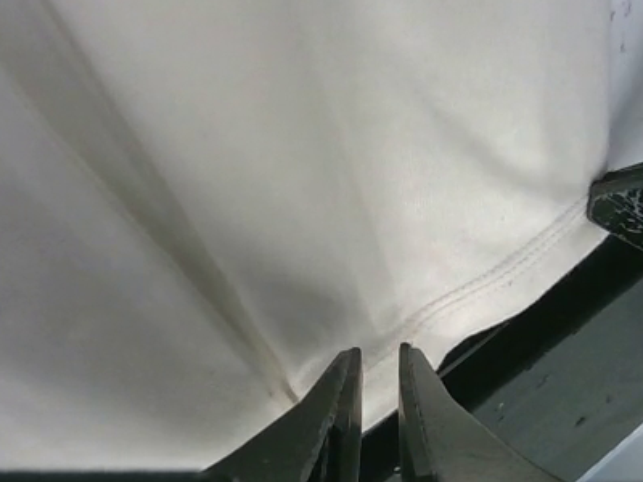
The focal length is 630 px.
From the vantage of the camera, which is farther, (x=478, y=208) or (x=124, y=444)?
(x=478, y=208)

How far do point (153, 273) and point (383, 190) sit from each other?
0.168 ft

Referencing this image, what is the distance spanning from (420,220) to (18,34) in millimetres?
88

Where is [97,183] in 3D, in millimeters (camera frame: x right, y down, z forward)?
(-36, -9, 107)

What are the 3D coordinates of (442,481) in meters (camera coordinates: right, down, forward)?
(0.014, 0.029, 0.073)

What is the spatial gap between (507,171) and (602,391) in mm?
146

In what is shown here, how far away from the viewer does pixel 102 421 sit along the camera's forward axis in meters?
0.13

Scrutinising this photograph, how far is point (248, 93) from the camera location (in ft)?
0.37

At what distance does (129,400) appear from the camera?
0.426ft

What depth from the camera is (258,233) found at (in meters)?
0.13

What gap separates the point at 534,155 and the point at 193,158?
8.8cm

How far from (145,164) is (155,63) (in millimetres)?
17

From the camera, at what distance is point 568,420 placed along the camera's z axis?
251 millimetres

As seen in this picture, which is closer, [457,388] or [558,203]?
[558,203]

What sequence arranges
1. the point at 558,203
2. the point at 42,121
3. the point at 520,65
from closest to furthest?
the point at 42,121
the point at 520,65
the point at 558,203

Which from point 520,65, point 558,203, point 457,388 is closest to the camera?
point 520,65

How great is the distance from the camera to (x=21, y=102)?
0.319 ft

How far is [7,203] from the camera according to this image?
10.2 cm

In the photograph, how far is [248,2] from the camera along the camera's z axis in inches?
4.16

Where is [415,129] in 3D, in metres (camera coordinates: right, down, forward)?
(0.020, -0.024, 0.135)

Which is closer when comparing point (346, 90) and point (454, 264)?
point (346, 90)

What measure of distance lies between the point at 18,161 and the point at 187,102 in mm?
27

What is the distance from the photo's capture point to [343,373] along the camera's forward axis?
0.12 m
